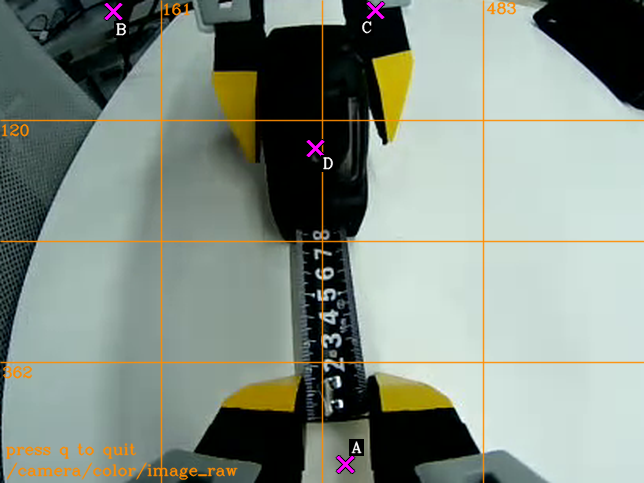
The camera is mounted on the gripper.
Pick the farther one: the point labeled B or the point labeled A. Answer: The point labeled B
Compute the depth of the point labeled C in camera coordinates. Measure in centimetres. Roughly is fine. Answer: Approx. 12 centimetres
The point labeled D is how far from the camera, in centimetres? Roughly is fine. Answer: Approx. 12 centimetres
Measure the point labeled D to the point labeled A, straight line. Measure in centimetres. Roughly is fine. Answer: Approx. 12 centimetres
